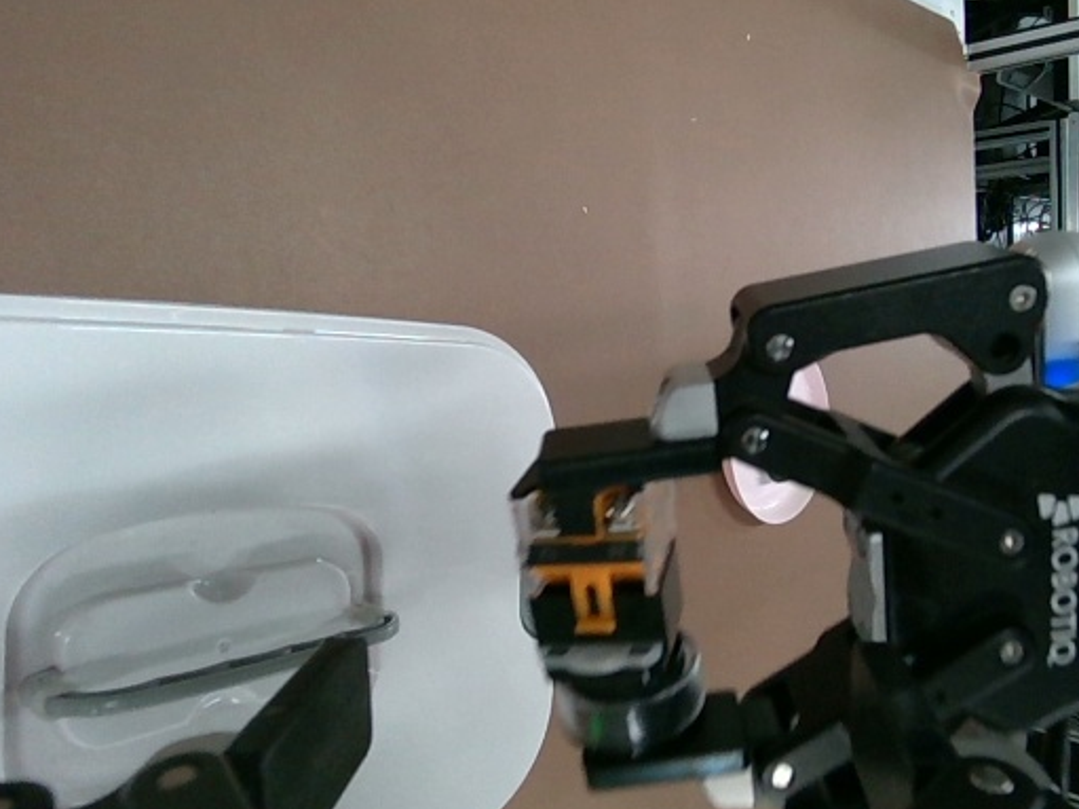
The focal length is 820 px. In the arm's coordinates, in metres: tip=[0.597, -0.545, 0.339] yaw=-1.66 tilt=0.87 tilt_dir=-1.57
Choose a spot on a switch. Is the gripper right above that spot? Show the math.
Switch: pixel (600, 607)
Where the gripper would land: (528, 659)
Gap right in the image ≈ 0.009 m
Gap up in the image ≈ 0.012 m
Image right, in the arm's axes = (cos(yaw), sin(yaw)) = (cos(-1.66), sin(-1.66)) = (-0.089, -0.996)
Image up, in the arm's axes = (-sin(yaw), cos(yaw)) = (0.996, -0.089)
Move = gap right × image right + gap up × image up = 0.009 × (-0.089, -0.996) + 0.012 × (0.996, -0.089) = (0.011, -0.010) m
Target = tip + move = (0.597, -0.545) + (0.011, -0.010) = (0.608, -0.555) m
Length of the move = √(0.011² + (-0.010)²) = 0.015 m
Lined up (within 0.02 m)? 0.015 < 0.02, so yes
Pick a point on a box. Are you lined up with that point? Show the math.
Box: pixel (233, 423)
Where the gripper would land: (528, 659)
Gap right in the image ≈ 0.006 m (as if seen from straight overhead; perspective puts the point's pixel left of the landing spot)
Gap up in the image ≈ 0.046 m
Image right, in the arm's axes = (cos(yaw), sin(yaw)) = (cos(-1.66), sin(-1.66)) = (-0.089, -0.996)
Image up, in the arm's axes = (-sin(yaw), cos(yaw)) = (0.996, -0.089)
Move = gap right × image right + gap up × image up = 0.006 × (-0.089, -0.996) + 0.046 × (0.996, -0.089) = (0.045, -0.010) m
Target = tip + move = (0.597, -0.545) + (0.045, -0.010) = (0.642, -0.555) m
Length of the move = √(0.045² + (-0.010)²) = 0.046 m
Lined up (within 0.02 m)? 0.046 ≥ 0.02, so no
